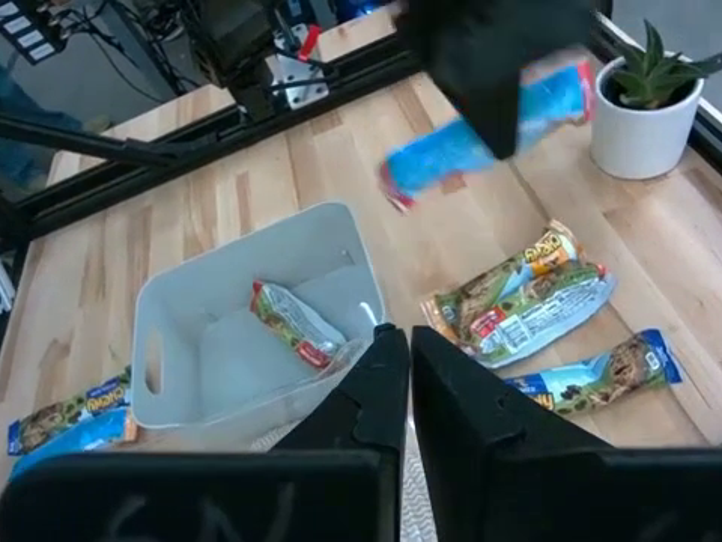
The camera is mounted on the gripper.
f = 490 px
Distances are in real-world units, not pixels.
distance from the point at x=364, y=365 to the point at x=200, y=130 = 63 cm
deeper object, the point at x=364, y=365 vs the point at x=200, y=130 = the point at x=200, y=130
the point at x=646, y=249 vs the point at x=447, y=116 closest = the point at x=646, y=249
